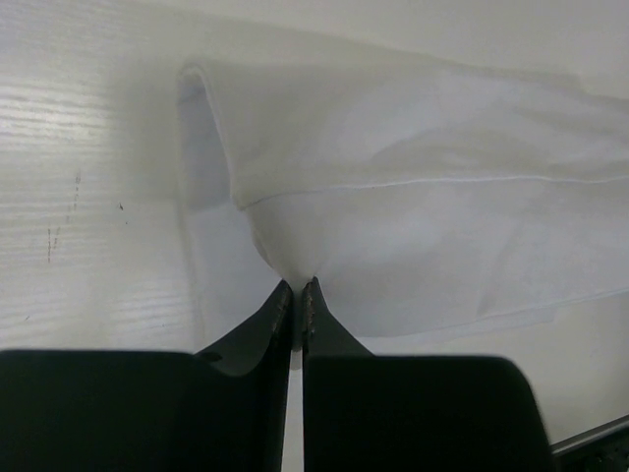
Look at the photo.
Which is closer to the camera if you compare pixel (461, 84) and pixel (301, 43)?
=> Pixel (301, 43) is the nearer one.
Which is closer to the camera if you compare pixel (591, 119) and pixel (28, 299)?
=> Pixel (28, 299) is the nearer one.
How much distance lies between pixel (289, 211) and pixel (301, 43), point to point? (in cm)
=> Roughly 9.5 cm.
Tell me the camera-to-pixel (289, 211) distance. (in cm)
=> Roughly 19.7 cm from the viewpoint.
